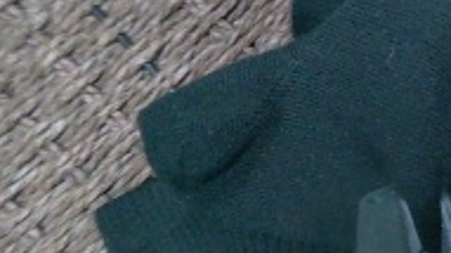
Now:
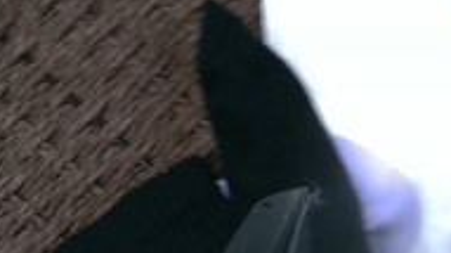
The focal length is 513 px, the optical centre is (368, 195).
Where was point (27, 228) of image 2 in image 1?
[65, 181]
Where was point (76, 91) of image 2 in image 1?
[128, 28]
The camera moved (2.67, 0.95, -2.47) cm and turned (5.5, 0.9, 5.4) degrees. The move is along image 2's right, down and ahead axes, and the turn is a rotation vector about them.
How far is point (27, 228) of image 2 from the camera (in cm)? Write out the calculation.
In image 1: (65, 181)
Lens distortion: small
With the camera's turn undone = (65, 181) rotated by (-5.5, -0.9, -5.4) degrees = (55, 260)
Shift in y = 260 - 228 = 32 px
Pixels from centre = 260 - 195 = 65 px
Depth = (focal length * move down - pixels from centre * move ahead) / shift = (513 * 0.95 - 65 * (-2.47)) / 32 = (487.35 - (-160.55)) / 32 = 647.9 / 32 = 20.2 cm
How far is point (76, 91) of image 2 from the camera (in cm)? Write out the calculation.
In image 1: (128, 28)
Lens distortion: small
With the camera's turn undone = (128, 28) rotated by (-5.5, -0.9, -5.4) degrees = (112, 103)
Shift in x = 112 - 76 = 36 px
Pixels from centre = 112 - 368 = -256 px
Depth = (focal length * move right - pixels from centre * move ahead) / shift = (513 * 2.67 - (-256) * (-2.47)) / 36 = (1369.71 - 632.32) / 36 = 737.39 / 36 = 20.5 cm
